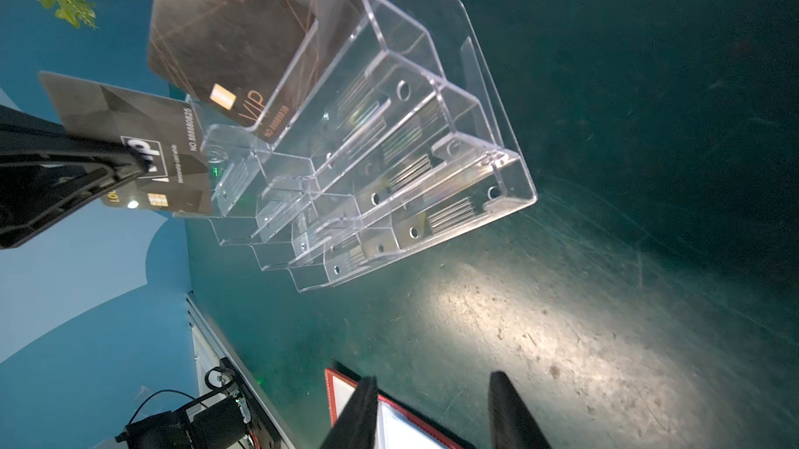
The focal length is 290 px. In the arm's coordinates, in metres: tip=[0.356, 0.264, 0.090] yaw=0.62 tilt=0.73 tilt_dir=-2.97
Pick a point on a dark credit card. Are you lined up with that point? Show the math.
Dark credit card: pixel (147, 121)
Spot straight below the gripper: (515, 316)
Gap right in the image ~ -0.157 m
Gap up in the image ~ 0.092 m
Image right, in the arm's axes = (cos(yaw), sin(yaw)) = (cos(0.62), sin(0.62)) = (0.814, 0.581)
Image up, in the arm's axes = (-sin(yaw), cos(yaw)) = (-0.581, 0.814)
Move = gap right * image right + gap up * image up = -0.157 * (0.814, 0.581) + 0.092 * (-0.581, 0.814) = (-0.181, -0.016) m
New position = tip + move = (0.356, 0.264) + (-0.181, -0.016) = (0.175, 0.248) m
Length of the move = sqrt((-0.181)**2 + (-0.016)**2) = 0.182 m
Lined up (within 0.02 m)? 0.182 >= 0.02, so no
